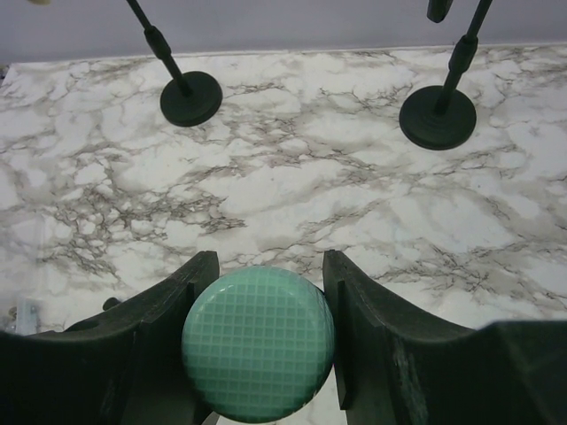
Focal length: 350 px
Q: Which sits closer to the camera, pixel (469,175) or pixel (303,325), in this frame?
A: pixel (303,325)
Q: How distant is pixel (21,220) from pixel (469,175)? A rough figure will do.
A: 0.70 metres
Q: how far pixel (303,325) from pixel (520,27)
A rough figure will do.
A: 0.67 metres
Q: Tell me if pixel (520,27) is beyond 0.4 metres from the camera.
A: yes
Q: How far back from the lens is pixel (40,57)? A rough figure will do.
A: 0.70 metres
